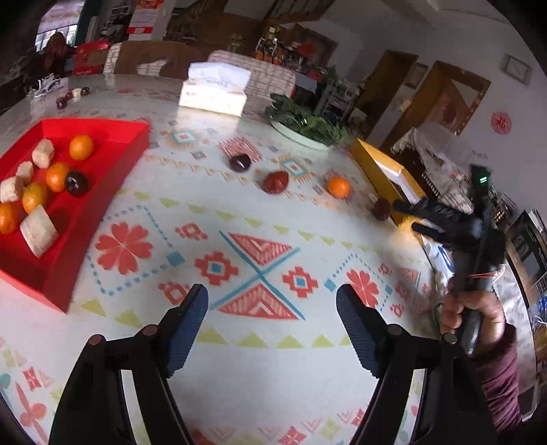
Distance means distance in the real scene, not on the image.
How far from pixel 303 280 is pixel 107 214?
0.198 meters

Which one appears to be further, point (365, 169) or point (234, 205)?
point (365, 169)

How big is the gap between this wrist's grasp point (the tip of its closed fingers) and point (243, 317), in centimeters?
4.3

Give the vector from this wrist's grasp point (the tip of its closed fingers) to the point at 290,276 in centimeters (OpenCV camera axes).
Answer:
(1.6, 0.8, 6.1)

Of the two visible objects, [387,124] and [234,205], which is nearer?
[234,205]

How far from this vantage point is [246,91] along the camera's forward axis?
76.3 cm

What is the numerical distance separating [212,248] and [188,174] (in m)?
0.106

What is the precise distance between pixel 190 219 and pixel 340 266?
6.54 inches

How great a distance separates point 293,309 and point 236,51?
3.545 meters

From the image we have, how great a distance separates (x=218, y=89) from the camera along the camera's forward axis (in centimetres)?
34.3

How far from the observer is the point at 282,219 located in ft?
0.785

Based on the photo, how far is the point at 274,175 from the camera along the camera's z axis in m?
0.244

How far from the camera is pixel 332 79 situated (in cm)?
307.0

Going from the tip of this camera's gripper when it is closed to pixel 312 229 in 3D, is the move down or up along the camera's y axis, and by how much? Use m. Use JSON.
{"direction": "up", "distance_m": 0.036}

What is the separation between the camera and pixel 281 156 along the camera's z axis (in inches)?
13.57

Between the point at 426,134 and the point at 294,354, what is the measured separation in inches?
76.90

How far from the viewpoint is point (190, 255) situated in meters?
0.166

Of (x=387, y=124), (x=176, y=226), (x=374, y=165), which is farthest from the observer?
(x=387, y=124)

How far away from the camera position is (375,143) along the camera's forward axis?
2.612m

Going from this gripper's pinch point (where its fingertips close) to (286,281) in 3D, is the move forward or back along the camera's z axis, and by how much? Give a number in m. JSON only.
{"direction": "forward", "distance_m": 0.056}

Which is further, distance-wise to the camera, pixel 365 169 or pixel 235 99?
pixel 365 169

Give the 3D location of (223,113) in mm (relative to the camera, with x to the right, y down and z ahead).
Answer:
(-105, -248, 387)

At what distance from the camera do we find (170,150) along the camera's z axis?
0.810 feet

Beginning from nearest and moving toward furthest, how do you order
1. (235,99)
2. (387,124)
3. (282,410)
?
(282,410) < (235,99) < (387,124)

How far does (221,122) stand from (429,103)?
301.4 cm

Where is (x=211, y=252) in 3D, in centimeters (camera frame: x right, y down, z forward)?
(-5.3, 1.9, 17.7)

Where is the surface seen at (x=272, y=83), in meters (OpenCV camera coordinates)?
(0.002, -0.652, 0.765)
